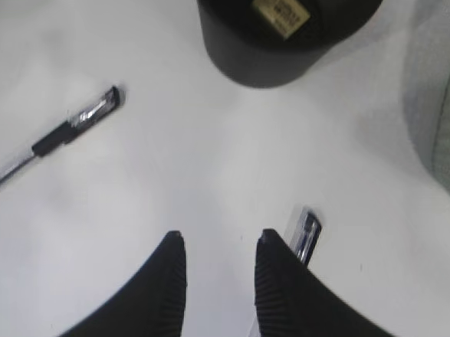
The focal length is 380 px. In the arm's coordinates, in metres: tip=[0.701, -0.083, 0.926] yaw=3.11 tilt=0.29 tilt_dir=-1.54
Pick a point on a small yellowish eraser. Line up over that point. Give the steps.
Small yellowish eraser: at (280, 11)
Where the gripper would land: (219, 174)
Offset right in the image ≈ 0.038 m
Offset up in the image ≈ 0.102 m
Image right, in the arm's axes = (cos(yaw), sin(yaw)) = (cos(3.11), sin(3.11)) = (-1.000, 0.032)
Image up, in the arm's axes = (-sin(yaw), cos(yaw)) = (-0.032, -1.000)
Move = offset right × image right + offset up × image up = 0.038 × (-1.000, 0.032) + 0.102 × (-0.032, -1.000) = (-0.041, -0.101) m
Target = tip + move = (0.701, -0.083) + (-0.041, -0.101) = (0.660, -0.184) m
Distance to move = √((-0.041)² + (-0.101)²) = 0.109 m
Lined up before the move (within 0.02 m)? 0.109 ≥ 0.02, so no
